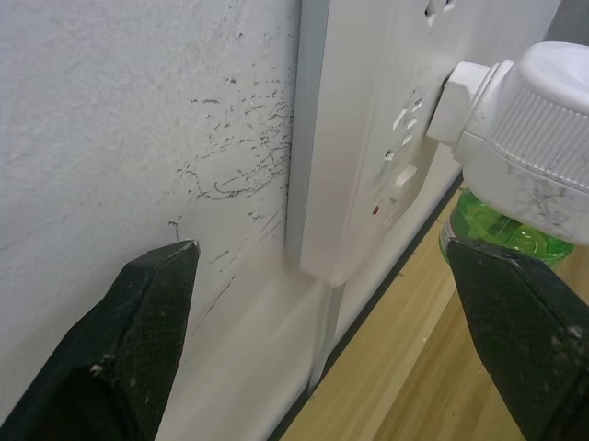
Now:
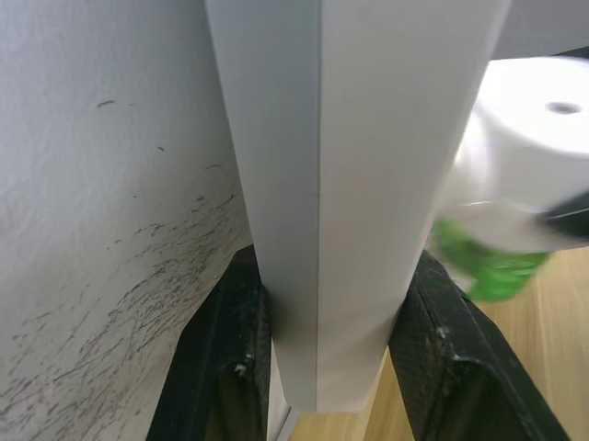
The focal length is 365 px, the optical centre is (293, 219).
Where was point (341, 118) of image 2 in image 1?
out of view
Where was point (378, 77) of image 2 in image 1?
out of view
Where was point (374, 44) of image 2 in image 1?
out of view
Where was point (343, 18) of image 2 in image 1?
out of view
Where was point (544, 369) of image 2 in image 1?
out of view
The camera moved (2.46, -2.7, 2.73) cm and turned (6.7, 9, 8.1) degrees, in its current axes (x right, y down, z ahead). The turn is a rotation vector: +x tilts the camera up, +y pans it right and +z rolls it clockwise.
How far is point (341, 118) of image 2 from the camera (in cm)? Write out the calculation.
In image 1: out of view, so can't triangulate
Depth ≈ 4.7 cm
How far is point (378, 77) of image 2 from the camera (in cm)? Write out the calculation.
In image 1: out of view, so can't triangulate
Depth ≈ 4.4 cm
